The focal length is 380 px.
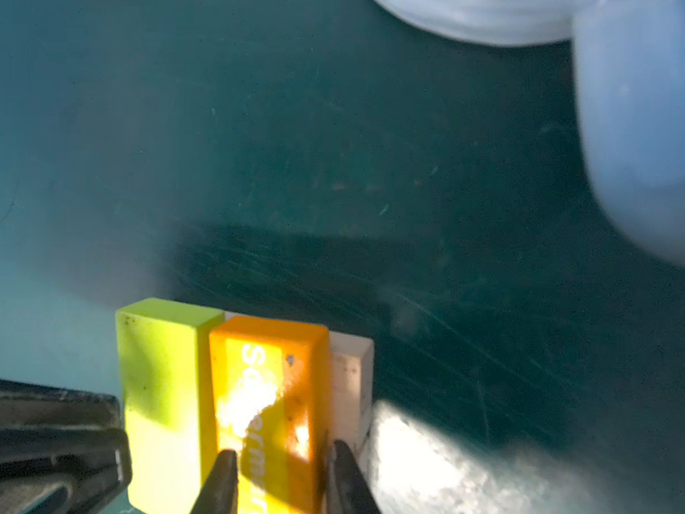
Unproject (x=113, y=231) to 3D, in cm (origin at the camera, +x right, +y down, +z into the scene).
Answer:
(-9.0, -1.0, 13.6)

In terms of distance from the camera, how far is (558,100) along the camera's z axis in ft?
0.303

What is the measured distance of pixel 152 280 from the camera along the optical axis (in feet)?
0.439

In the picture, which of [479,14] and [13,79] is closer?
[479,14]

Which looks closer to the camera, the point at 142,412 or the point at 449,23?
the point at 449,23

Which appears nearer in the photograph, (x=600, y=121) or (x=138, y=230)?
(x=600, y=121)

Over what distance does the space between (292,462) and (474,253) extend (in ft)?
0.210

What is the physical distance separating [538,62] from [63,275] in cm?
18.0

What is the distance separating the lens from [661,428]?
9.7 cm

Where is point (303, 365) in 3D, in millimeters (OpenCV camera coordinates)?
(-10, 23, 87)

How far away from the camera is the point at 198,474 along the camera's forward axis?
10.1 cm

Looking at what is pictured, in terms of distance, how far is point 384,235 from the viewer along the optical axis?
0.107 m

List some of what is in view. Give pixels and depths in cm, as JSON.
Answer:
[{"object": "orange bar", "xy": [271, 385], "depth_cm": 9.0}]

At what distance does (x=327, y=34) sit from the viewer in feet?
0.338

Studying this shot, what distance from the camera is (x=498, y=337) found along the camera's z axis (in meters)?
0.103

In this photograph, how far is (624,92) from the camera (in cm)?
6.9

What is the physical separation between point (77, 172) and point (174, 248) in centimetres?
5.6

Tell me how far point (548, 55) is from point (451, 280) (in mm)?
51
